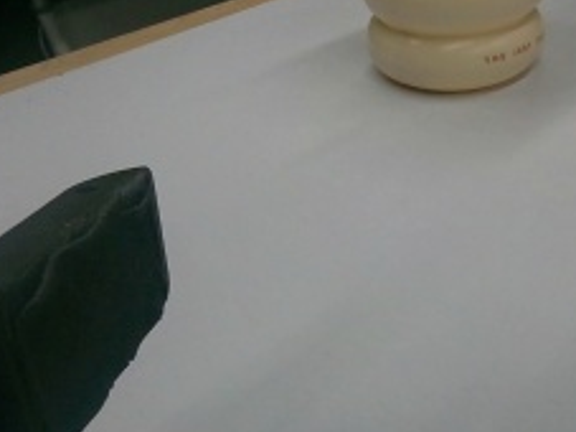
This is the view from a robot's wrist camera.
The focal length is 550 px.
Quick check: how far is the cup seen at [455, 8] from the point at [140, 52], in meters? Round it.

0.26m

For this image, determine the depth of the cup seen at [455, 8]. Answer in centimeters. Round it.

27cm

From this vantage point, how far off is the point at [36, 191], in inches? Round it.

12in

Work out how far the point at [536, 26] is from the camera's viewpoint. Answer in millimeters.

286mm

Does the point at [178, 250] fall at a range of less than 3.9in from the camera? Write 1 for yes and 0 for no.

0

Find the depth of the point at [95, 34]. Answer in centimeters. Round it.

176cm

